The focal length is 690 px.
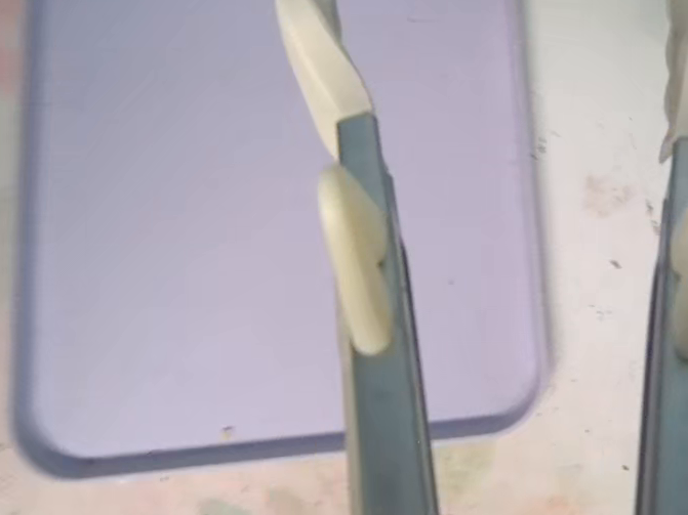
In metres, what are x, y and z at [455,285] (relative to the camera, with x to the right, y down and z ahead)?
(0.065, 0.015, 0.383)

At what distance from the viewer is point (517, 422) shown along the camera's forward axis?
1.199 feet

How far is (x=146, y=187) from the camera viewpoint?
1.371ft

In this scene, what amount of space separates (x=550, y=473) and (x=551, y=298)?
0.089 meters

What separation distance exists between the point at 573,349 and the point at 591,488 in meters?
0.070

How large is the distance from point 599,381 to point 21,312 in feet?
0.997

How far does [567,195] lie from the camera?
0.384 m

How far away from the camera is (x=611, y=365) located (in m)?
0.367

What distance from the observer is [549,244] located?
0.382 m

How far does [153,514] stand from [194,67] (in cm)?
22.5

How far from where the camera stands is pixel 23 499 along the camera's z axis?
0.406 m

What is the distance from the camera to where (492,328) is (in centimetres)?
37.7

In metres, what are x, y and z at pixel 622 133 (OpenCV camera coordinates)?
(0.167, -0.069, 0.385)

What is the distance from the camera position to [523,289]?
37.8cm

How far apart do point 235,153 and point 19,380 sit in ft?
0.489

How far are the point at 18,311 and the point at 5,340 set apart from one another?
0.018 m

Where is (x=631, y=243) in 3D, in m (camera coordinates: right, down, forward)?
(0.167, -0.007, 0.375)

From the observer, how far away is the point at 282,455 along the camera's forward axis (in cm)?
38.4
